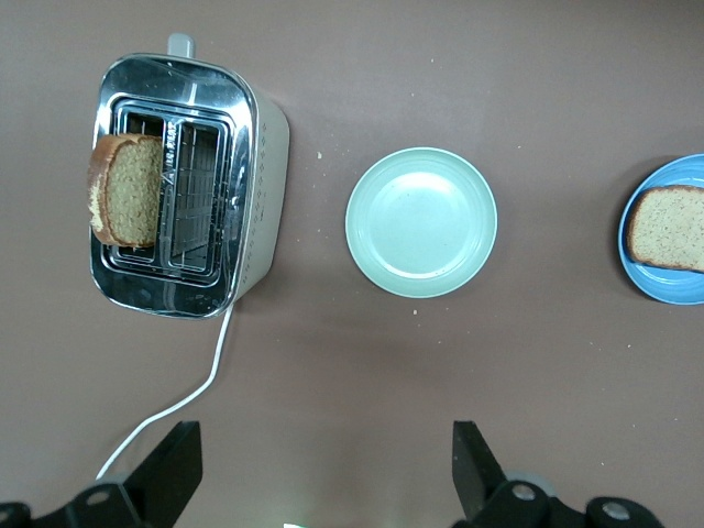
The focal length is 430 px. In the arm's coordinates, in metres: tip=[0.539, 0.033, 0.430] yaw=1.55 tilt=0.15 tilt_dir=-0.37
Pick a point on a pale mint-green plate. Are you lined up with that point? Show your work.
Pale mint-green plate: at (421, 208)
Where the gripper would land: (363, 244)
Offset right in the picture ≈ 0.079 m
Offset up in the picture ≈ 0.047 m
Picture right, in the arm's axes = (cos(yaw), sin(yaw)) = (cos(1.55), sin(1.55)) = (0.021, 1.000)
Picture up, in the arm's axes = (-sin(yaw), cos(yaw)) = (-1.000, 0.021)
Move = offset right · picture right + offset up · picture up = 0.079 · (0.021, 1.000) + 0.047 · (-1.000, 0.021) = (-0.045, 0.080) m
New position = tip + move = (0.539, 0.033) + (-0.045, 0.080) = (0.494, 0.113) m
Length of the move = √((-0.045)² + 0.080²) = 0.092 m
Lined up (within 0.02 m)? 0.092 ≥ 0.02, so no
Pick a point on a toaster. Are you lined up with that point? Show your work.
Toaster: at (223, 134)
Where the gripper would land: (363, 244)
Offset right in the picture ≈ -0.121 m
Offset up in the picture ≈ 0.133 m
Picture right, in the arm's axes = (cos(yaw), sin(yaw)) = (cos(1.55), sin(1.55)) = (0.021, 1.000)
Picture up, in the arm's axes = (-sin(yaw), cos(yaw)) = (-1.000, 0.021)
Move = offset right · picture right + offset up · picture up = -0.121 · (0.021, 1.000) + 0.133 · (-1.000, 0.021) = (-0.136, -0.118) m
New position = tip + move = (0.539, 0.033) + (-0.136, -0.118) = (0.403, -0.085) m
Length of the move = √((-0.136)² + (-0.118)²) = 0.180 m
Lined up (within 0.02 m)? 0.180 ≥ 0.02, so no
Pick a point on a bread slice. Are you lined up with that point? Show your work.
Bread slice: at (125, 162)
Where the gripper would land: (363, 244)
Offset right in the picture ≈ -0.201 m
Offset up in the picture ≈ 0.110 m
Picture right, in the arm's axes = (cos(yaw), sin(yaw)) = (cos(1.55), sin(1.55)) = (0.021, 1.000)
Picture up, in the arm's axes = (-sin(yaw), cos(yaw)) = (-1.000, 0.021)
Move = offset right · picture right + offset up · picture up = -0.201 · (0.021, 1.000) + 0.110 · (-1.000, 0.021) = (-0.114, -0.199) m
New position = tip + move = (0.539, 0.033) + (-0.114, -0.199) = (0.425, -0.166) m
Length of the move = √((-0.114)² + (-0.199)²) = 0.229 m
Lined up (within 0.02 m)? 0.229 ≥ 0.02, so no
